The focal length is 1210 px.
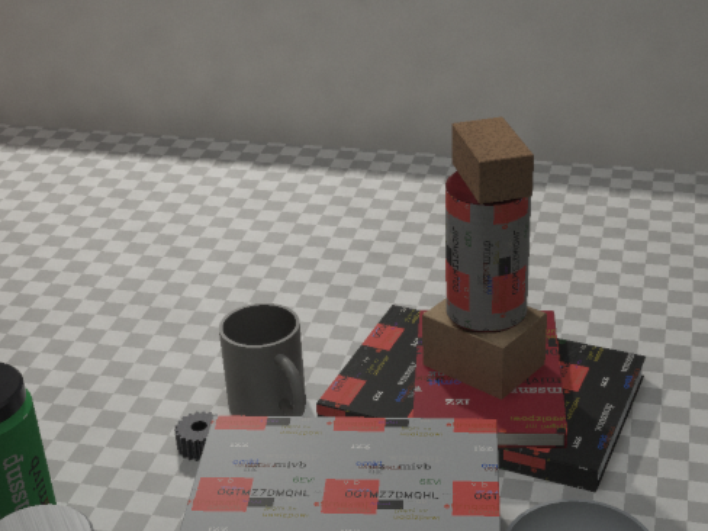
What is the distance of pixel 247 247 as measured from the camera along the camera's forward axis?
1.277 m

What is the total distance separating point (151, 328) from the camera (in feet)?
3.772

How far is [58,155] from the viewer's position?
1495mm

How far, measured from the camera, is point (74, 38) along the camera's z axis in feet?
4.908

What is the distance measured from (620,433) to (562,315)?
18.1 cm

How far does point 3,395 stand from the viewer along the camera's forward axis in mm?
830

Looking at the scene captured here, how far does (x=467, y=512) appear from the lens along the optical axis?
78.4cm

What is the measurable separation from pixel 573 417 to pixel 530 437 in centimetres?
5.4

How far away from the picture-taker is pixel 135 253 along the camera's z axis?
1277 millimetres

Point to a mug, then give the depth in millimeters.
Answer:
[263, 367], 982 millimeters

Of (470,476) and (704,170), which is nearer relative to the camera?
(470,476)

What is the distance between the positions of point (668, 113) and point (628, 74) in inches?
2.53

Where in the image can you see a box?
(492, 160)

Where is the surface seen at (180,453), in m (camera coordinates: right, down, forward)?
(-0.142, 0.153, 0.984)

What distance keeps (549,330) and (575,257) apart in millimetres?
196

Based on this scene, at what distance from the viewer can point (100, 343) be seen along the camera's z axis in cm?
113.2

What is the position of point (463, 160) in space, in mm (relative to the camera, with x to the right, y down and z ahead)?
(83, -80, 914)
